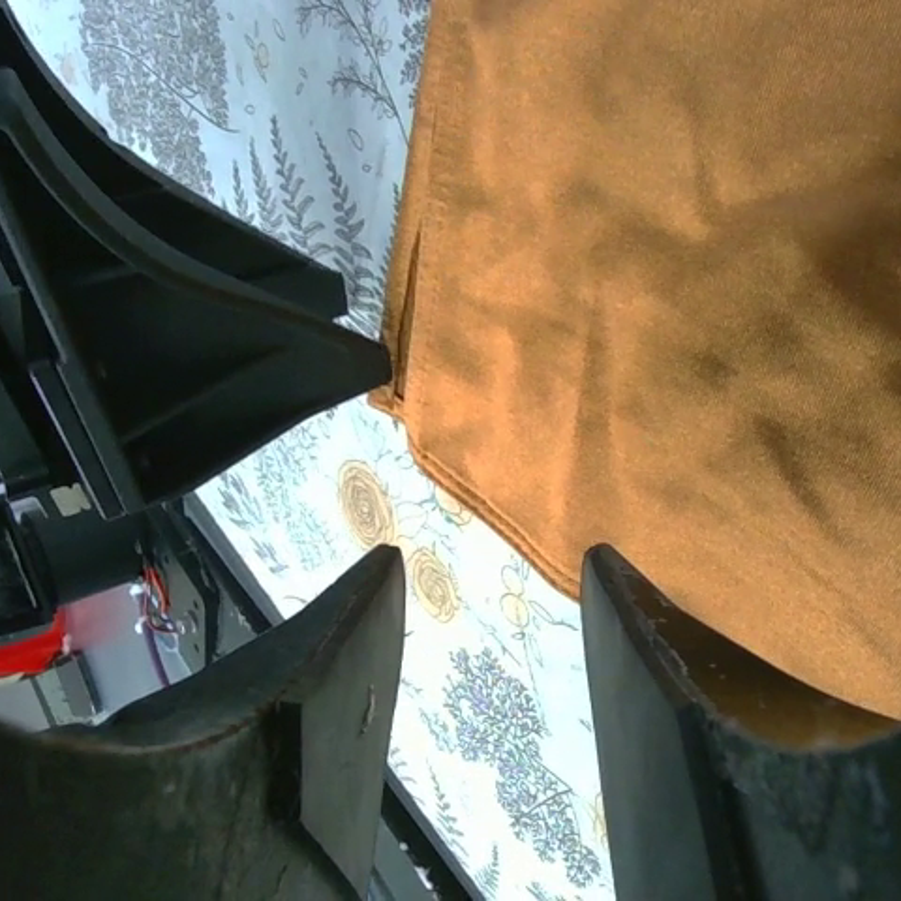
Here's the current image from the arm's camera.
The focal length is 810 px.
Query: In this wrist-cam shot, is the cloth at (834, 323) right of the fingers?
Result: yes
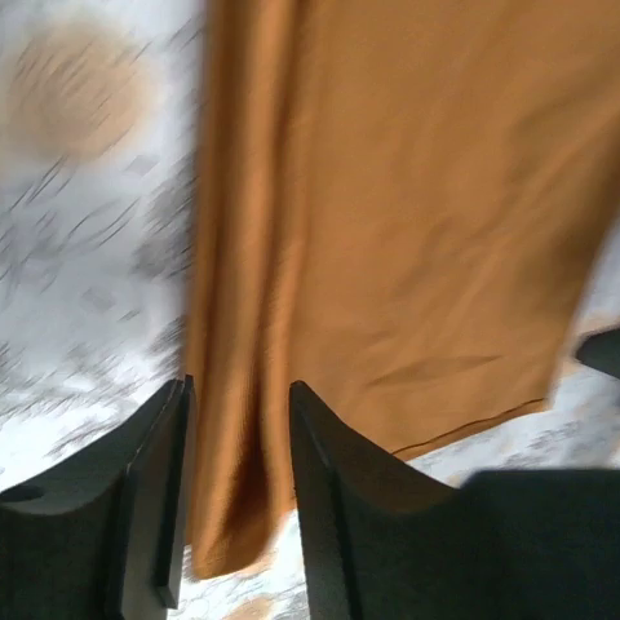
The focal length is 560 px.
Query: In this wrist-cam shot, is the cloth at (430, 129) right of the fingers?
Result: yes
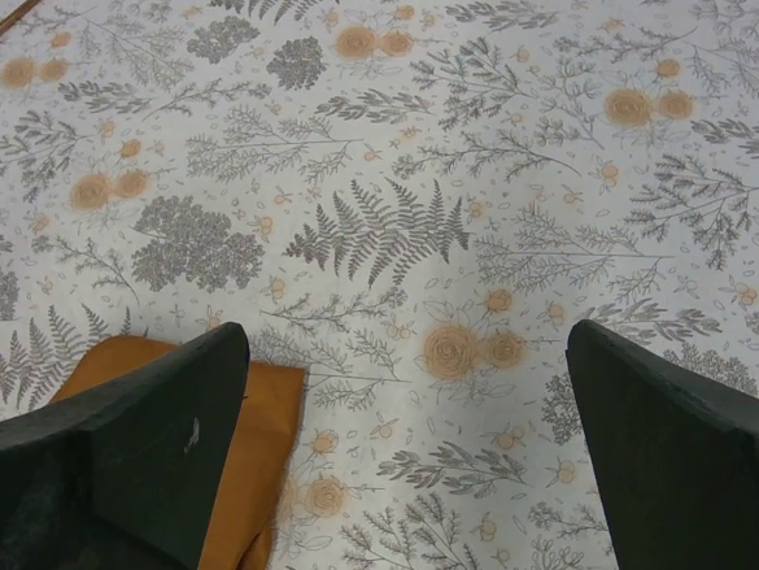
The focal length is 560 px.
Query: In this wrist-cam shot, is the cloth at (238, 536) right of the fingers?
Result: no
